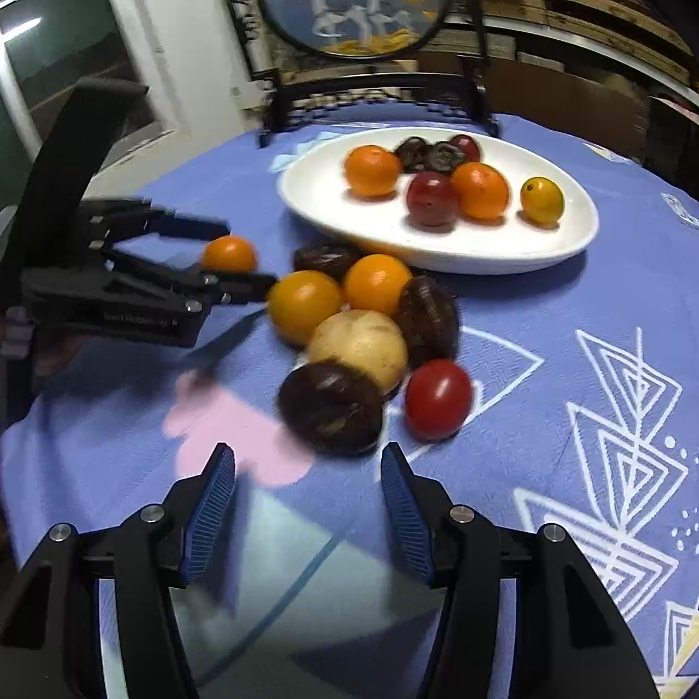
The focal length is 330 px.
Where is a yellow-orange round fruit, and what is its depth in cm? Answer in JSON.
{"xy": [305, 297], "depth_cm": 15.1}
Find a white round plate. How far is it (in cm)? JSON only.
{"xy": [314, 187], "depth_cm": 25.7}
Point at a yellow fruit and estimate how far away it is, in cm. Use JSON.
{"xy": [541, 197], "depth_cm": 17.6}
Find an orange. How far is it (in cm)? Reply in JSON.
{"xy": [371, 168], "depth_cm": 21.6}
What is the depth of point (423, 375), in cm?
12.1
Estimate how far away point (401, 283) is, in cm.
15.0
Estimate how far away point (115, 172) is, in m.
0.972
